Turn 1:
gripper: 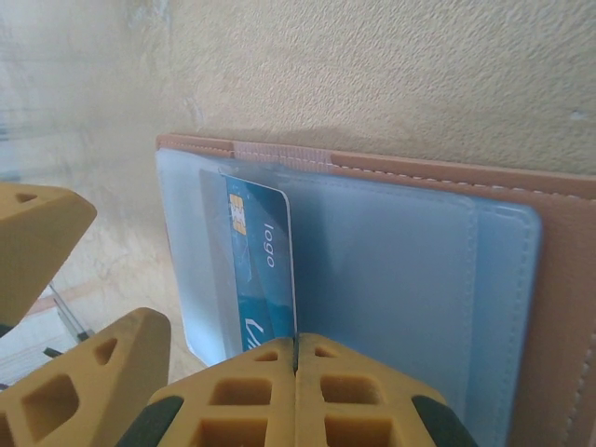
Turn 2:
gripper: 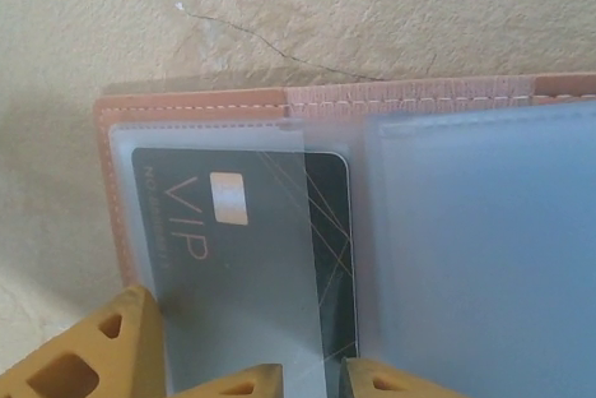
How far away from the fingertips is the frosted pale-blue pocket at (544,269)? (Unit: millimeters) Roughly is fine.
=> 45 mm
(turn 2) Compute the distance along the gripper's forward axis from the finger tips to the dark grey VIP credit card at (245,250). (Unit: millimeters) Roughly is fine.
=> 22 mm
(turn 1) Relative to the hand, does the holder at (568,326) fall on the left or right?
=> right
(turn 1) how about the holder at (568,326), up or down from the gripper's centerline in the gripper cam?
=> up
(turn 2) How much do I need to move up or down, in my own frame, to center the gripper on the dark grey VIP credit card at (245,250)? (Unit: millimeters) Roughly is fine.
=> 15 mm up
